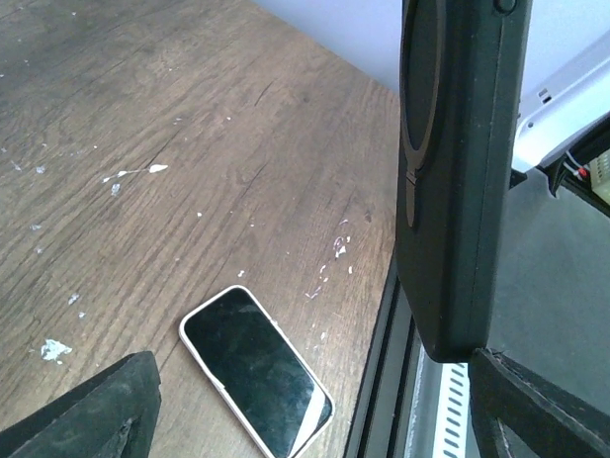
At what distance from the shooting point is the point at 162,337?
333mm

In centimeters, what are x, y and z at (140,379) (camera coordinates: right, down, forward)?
(-3.4, 3.1, 7.9)

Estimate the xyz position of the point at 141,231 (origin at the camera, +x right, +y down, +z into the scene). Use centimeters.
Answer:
(-15.8, 0.3, 37.6)

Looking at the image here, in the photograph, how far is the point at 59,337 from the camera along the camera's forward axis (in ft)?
0.996

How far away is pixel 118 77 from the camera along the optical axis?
0.463 m

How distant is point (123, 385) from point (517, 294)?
58.5 cm

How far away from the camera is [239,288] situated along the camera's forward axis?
0.374 m

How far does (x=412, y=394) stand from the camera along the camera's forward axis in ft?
1.305

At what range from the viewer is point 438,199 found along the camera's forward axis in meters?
0.090

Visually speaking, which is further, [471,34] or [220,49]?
[220,49]

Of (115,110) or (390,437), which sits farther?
(115,110)

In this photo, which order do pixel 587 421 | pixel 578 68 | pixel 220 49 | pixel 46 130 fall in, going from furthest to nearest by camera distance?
pixel 220 49
pixel 46 130
pixel 578 68
pixel 587 421

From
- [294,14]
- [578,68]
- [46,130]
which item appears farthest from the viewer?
[294,14]

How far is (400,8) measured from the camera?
2.142ft

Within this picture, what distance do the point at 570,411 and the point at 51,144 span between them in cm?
45.2

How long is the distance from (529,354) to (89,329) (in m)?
0.508

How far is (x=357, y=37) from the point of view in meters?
0.708

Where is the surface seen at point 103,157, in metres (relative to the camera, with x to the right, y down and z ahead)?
(-0.209, -0.074, 0.401)

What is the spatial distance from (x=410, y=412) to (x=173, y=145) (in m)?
0.385

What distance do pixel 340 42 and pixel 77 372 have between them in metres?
0.674

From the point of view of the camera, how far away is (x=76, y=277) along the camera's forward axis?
13.05 inches

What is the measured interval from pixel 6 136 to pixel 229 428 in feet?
1.127
